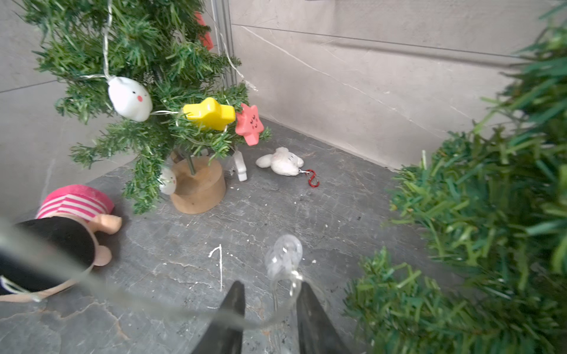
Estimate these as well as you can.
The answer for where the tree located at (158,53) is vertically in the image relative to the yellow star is up.
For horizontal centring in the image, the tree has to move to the right.
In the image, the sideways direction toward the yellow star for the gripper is left.
